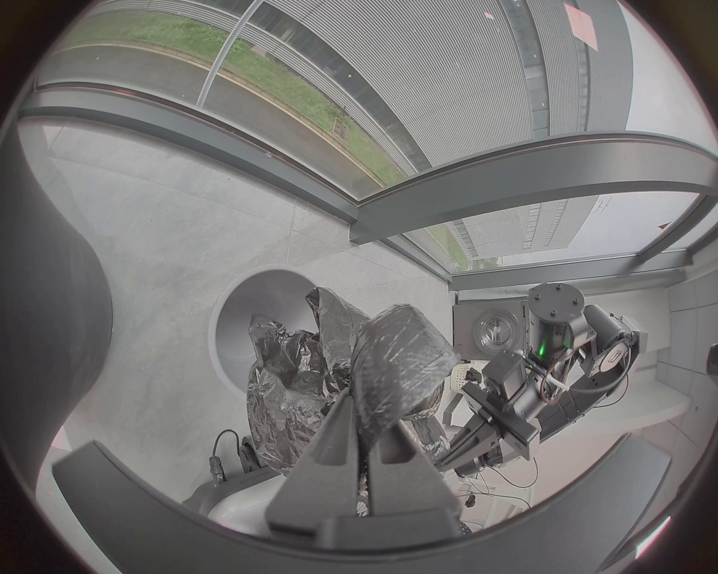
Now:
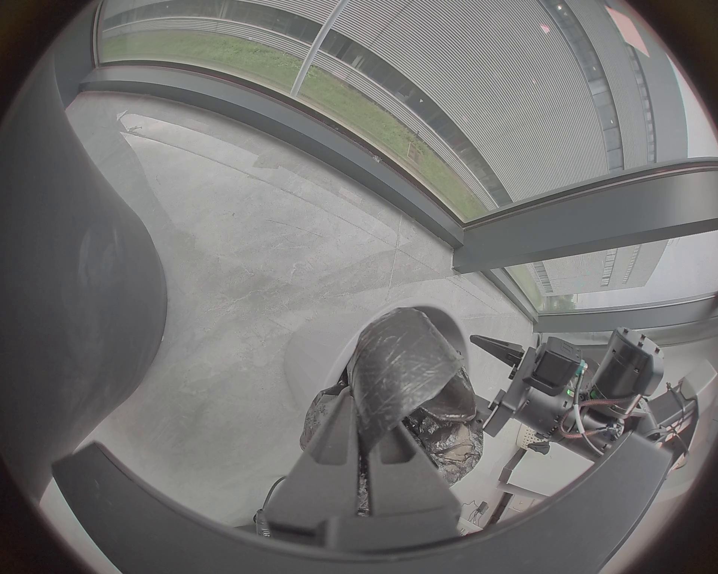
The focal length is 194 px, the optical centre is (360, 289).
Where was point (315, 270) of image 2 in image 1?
[220, 256]
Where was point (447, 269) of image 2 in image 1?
[343, 242]
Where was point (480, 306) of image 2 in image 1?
[383, 271]
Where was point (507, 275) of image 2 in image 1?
[408, 241]
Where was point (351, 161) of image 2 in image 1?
[246, 160]
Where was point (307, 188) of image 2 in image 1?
[209, 188]
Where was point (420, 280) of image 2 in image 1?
[317, 253]
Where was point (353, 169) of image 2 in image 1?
[249, 166]
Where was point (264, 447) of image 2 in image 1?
[204, 406]
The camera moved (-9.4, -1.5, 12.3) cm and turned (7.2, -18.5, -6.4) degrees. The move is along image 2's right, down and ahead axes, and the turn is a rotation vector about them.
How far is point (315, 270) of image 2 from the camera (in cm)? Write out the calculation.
In image 1: (220, 256)
Lens distortion: too large to triangulate
Depth ≈ 36.9 cm
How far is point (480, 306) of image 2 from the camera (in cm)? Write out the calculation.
In image 1: (383, 271)
Lens distortion: too large to triangulate
Depth ≈ 71.0 cm
